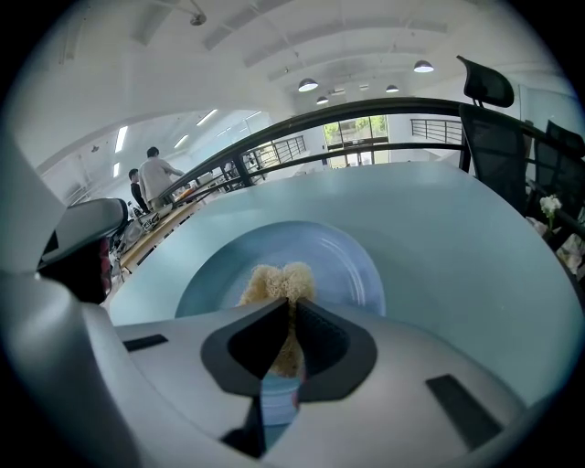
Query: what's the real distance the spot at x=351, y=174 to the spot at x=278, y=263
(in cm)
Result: Looks like 42.0cm.
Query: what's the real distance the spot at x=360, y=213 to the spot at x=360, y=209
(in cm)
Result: Looks like 1.4cm.
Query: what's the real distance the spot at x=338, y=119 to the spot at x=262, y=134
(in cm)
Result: Looks like 43.2cm.
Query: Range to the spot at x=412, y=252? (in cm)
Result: 14.8cm from the camera.
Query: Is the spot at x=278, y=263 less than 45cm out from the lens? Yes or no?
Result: yes
